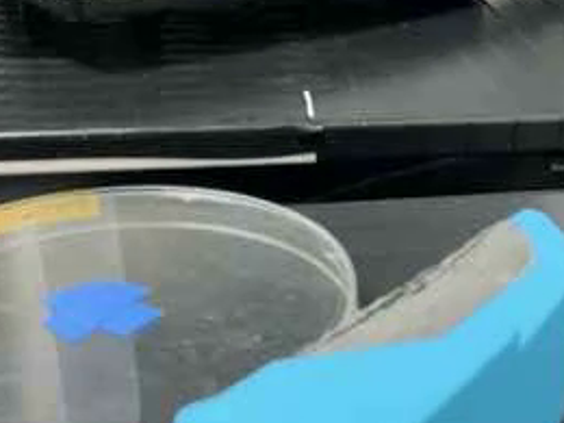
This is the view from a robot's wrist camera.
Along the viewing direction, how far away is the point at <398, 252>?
Roughly 21.4 centimeters.

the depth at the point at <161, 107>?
Roughly 32.7 centimeters.

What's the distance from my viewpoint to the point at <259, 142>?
Roughly 30.7 centimeters.

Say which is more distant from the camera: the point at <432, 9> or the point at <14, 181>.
The point at <432, 9>.

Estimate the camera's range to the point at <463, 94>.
Roughly 33.3 centimeters.

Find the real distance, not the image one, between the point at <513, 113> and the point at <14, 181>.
Roughly 16.0 centimeters.

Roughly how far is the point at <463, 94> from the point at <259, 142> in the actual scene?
Roughly 7.9 centimeters.

